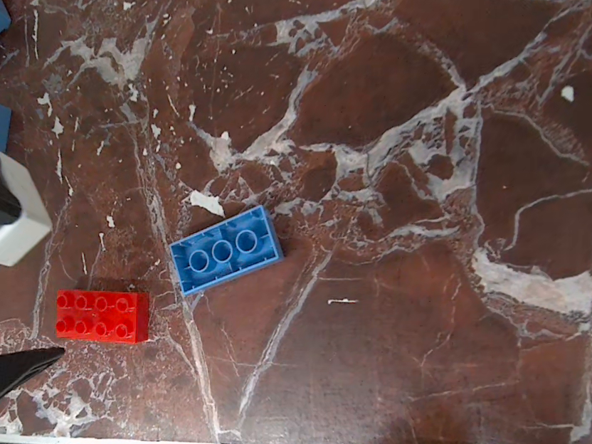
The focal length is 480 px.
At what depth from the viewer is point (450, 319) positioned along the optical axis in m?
0.29

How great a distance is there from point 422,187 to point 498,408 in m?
0.12

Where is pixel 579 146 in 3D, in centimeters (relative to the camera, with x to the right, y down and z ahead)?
(13.9, -3.3, 29.1)

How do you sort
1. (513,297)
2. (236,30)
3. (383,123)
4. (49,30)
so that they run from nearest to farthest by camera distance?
(513,297) < (383,123) < (236,30) < (49,30)

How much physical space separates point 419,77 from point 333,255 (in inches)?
4.12

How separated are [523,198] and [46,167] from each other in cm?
31.1

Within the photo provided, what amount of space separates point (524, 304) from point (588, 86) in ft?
0.35

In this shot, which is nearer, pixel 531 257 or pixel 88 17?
pixel 531 257

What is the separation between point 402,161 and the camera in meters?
0.30

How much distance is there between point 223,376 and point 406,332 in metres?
0.12

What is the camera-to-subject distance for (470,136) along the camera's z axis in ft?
0.98

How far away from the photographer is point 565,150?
0.956 feet

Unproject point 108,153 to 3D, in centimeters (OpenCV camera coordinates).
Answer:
(-13.6, -4.6, 33.6)

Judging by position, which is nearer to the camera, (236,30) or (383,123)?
(383,123)

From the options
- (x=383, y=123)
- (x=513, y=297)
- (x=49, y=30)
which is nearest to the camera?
(x=513, y=297)

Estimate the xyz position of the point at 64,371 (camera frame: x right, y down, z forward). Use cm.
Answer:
(-17.3, 10.4, 32.4)

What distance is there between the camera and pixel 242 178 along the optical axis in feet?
1.04

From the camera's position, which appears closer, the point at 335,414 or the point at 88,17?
the point at 335,414

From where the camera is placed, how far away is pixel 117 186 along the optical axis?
0.33 metres

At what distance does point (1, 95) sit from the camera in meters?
0.36

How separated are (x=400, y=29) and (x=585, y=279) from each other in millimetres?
161

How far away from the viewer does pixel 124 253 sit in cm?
32.6

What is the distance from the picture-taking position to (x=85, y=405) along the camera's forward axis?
12.52 inches
